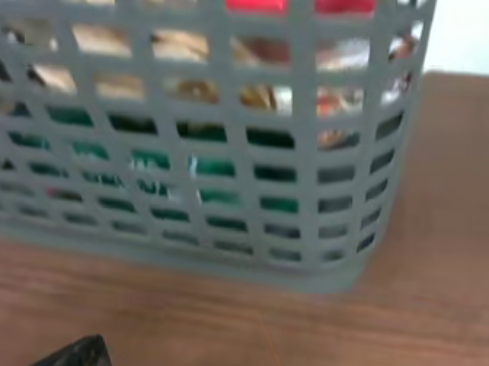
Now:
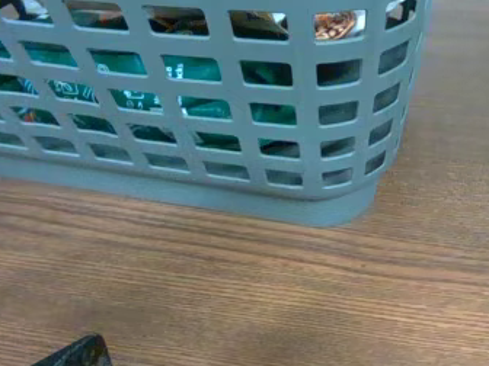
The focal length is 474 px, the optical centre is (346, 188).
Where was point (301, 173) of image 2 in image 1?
[301, 251]
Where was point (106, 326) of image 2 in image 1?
out of view
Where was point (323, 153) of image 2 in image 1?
[320, 233]
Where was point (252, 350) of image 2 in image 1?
out of view
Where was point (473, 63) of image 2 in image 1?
[456, 140]
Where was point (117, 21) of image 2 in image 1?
[145, 119]
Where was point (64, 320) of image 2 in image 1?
out of view
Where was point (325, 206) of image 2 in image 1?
[319, 278]
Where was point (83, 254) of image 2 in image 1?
[95, 319]
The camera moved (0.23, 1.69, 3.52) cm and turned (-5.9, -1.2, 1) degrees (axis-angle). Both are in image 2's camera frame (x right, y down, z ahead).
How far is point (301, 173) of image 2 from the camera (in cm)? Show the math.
In image 1: (301, 251)
Lens distortion: small
With the camera's turn undone = (301, 251) rotated by (5.9, 1.2, -1) degrees = (312, 202)
Shift in y = 202 − 173 = 29 px
Pixels from centre = 202 − 188 = 14 px
Depth = (focal length × move down − pixels from centre × move ahead) / shift = (474 × 1.69 − 14 × 3.52) / 29 = (801.06 − 49.28) / 29 = 751.78 / 29 = 25.9 cm
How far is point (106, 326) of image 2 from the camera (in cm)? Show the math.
In image 1: out of view, so can't triangulate
Depth by eye ≈ 25.5 cm
